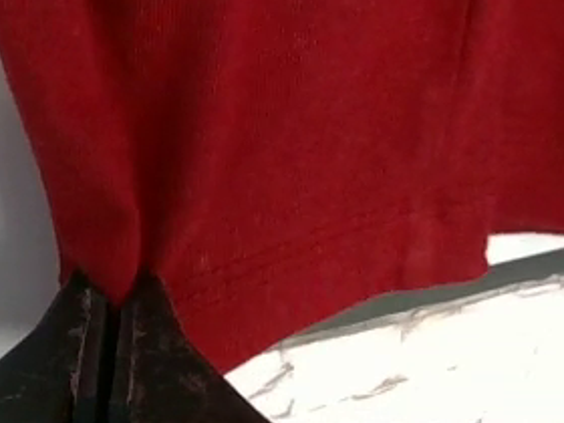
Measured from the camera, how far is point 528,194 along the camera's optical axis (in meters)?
0.204

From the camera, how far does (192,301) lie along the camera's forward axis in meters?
0.159

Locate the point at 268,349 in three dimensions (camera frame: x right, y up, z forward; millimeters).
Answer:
(-4, -34, 196)

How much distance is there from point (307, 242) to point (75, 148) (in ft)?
0.213

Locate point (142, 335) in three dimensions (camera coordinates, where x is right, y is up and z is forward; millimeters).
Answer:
(-19, -17, 108)

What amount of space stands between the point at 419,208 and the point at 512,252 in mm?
51

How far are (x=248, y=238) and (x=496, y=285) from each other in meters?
0.101

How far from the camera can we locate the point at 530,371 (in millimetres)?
265

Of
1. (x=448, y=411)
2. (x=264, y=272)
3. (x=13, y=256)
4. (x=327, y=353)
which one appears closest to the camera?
(x=13, y=256)

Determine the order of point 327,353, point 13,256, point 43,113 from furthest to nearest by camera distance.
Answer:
1. point 327,353
2. point 13,256
3. point 43,113

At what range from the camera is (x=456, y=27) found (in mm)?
173

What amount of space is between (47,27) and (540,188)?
0.433 ft

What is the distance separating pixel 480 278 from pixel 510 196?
36 mm

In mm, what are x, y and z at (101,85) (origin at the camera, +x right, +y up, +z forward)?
(-30, 21, 128)

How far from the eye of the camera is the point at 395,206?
0.189 metres

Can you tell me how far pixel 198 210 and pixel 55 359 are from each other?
5.4 centimetres

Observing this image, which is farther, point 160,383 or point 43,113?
point 43,113

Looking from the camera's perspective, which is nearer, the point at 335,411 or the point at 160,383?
the point at 160,383

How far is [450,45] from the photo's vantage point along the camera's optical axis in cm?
17.4

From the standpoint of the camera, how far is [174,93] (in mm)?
137

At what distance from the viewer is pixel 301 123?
0.522ft

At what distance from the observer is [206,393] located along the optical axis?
0.089 m

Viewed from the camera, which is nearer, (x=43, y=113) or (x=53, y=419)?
(x=53, y=419)
